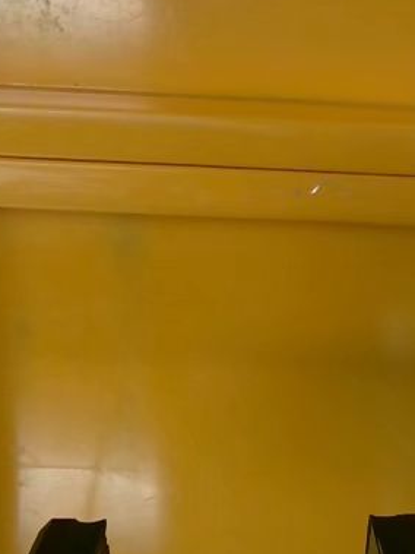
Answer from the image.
Query: Is pixel (x=40, y=124) set back farther from the camera than pixel (x=411, y=297)?
A) No
B) Yes
Result: A
Query: How far away does pixel (x=0, y=322) sit from the point where this was shot?
A) 12.8 cm
B) 26.1 cm
Result: B
Query: What's the distance from my viewpoint to pixel (x=81, y=310)?
A) 54.1 cm
B) 25.8 cm
Result: B
Query: What's the distance from my viewpoint to pixel (x=237, y=363)?
A) 55.6 cm
B) 117.9 cm
C) 26.3 cm
D) 249.7 cm
Result: C
Query: What distance is pixel (x=386, y=230) from the camera at?
A) 24.2 cm
B) 13.9 cm
Result: A
Query: What's the camera's distance to pixel (x=196, y=366)?
A) 13.8 cm
B) 26.4 cm
Result: B
